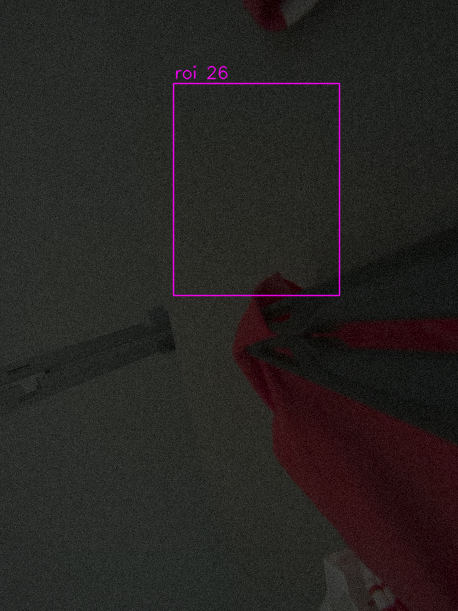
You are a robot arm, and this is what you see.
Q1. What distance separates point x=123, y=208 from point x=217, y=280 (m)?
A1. 0.418 meters

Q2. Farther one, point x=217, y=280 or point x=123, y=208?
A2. point x=123, y=208

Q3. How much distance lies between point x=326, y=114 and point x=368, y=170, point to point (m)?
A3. 0.040 meters

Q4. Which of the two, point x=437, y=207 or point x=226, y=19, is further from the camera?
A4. point x=226, y=19

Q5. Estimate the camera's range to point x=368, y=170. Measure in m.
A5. 0.177 meters

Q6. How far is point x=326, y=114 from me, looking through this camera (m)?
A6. 0.187 meters

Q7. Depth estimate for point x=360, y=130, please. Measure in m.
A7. 0.176 meters

